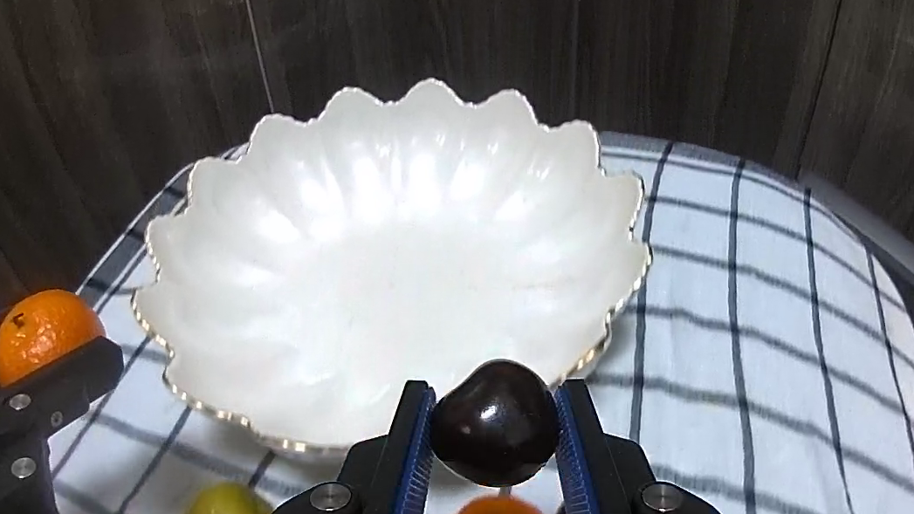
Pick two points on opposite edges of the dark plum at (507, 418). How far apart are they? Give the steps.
Physical span ≈ 2.7 cm
Edges: (450, 469), (546, 385)
Span in pixels = √((546 - 450)² + (469 - 385)²) = 128 px
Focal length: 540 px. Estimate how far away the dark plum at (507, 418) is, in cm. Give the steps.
Distance from the camera = focal length × physical span / span in pixels = 540 × 2.7 / 128 = 11.4 cm
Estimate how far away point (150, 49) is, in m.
0.449
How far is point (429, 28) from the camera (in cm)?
61.9
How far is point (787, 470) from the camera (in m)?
0.220
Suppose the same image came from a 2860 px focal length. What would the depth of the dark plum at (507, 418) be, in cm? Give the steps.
Distance from the camera = focal length × physical span / span in pixels = 2860 × 2.7 / 128 = 60.3 cm
